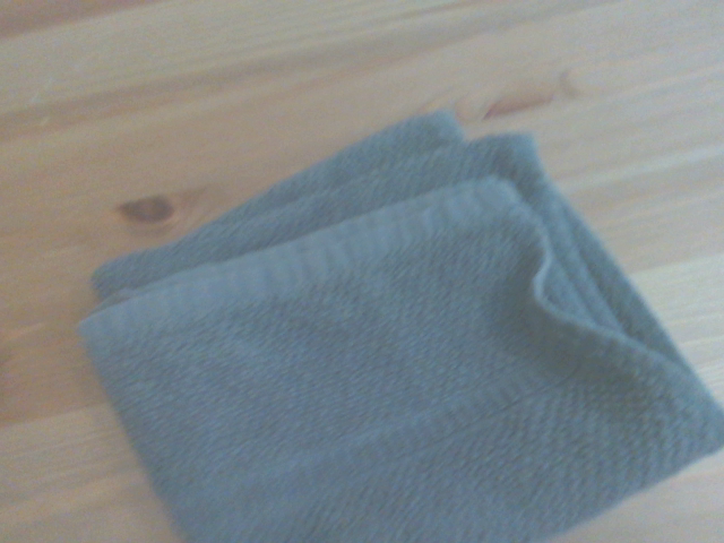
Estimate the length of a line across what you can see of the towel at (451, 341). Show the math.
Actual size ≈ 22.0 cm
Endpoints: (155, 485), (613, 263)
Size in pixels = sqrt((613 - 155)^2 + (485 - 263)^2) = 509 px
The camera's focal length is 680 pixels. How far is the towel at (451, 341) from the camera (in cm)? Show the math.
Distance from the camera = focal length * actual size / size in pixels = 680 * 22.0 / 509 = 29.4 cm
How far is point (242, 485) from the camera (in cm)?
28.1
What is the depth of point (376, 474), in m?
0.28
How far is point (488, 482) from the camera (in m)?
0.28
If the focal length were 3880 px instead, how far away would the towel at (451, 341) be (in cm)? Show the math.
Distance from the camera = focal length * actual size / size in pixels = 3880 * 22.0 / 509 = 167.7 cm
